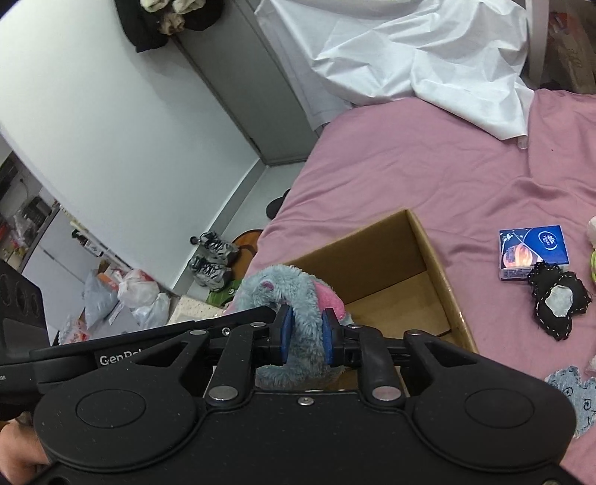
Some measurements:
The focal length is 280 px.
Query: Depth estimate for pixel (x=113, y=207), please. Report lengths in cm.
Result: 99.1 cm from the camera.
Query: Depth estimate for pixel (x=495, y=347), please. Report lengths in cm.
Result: 18.5 cm from the camera.
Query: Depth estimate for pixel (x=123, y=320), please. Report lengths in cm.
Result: 140.9 cm from the camera.
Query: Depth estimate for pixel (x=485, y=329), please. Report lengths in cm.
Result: 19.9 cm from the camera.
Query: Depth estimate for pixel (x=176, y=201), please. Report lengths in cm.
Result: 124.0 cm from the camera.
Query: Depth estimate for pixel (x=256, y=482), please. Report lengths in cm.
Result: 3.2 cm from the camera.
